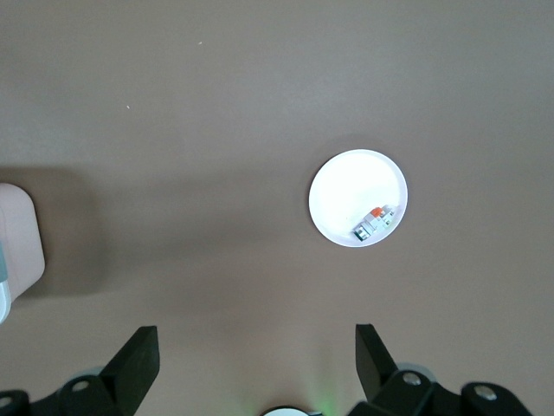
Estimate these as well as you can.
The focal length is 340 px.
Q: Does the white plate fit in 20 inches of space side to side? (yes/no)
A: Yes.
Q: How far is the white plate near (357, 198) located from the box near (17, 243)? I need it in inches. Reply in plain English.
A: They're about 23.3 inches apart.
